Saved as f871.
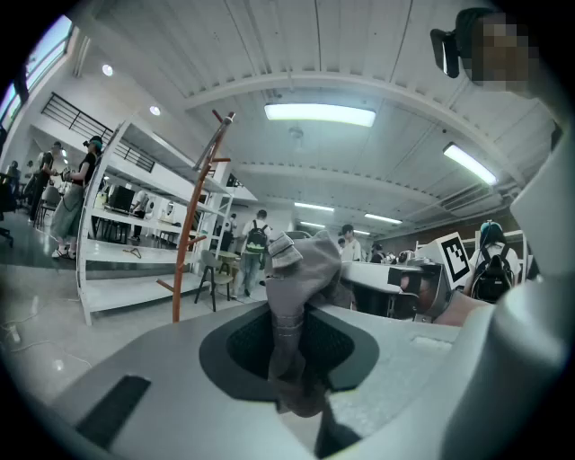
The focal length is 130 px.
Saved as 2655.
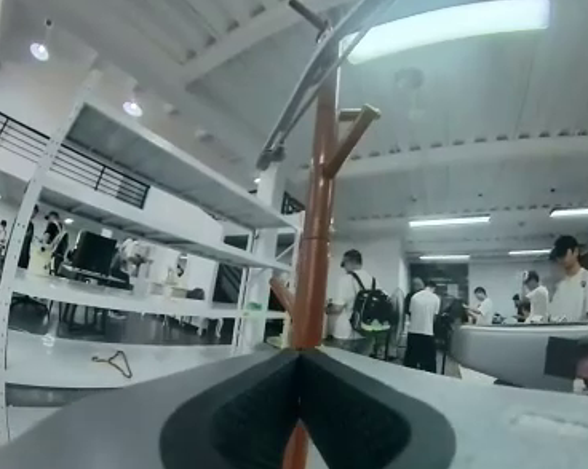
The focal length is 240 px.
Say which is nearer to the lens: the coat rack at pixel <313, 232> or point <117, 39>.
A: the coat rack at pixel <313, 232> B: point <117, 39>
A
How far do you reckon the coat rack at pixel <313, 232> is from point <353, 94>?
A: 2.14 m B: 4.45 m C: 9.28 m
A
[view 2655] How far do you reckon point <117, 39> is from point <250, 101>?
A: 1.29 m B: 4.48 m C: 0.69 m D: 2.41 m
A
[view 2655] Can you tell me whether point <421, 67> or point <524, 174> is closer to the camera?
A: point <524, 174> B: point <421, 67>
B
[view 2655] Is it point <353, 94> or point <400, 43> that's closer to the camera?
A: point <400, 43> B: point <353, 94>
A
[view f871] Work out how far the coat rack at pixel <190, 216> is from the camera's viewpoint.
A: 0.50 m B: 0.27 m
A
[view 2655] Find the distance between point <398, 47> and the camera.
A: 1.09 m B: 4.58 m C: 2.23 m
A
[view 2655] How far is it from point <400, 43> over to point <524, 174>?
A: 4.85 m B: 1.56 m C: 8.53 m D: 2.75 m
D
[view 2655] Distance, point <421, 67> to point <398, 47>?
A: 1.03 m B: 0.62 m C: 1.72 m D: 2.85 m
B
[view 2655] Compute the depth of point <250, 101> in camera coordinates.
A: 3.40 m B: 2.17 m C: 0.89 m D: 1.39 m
B
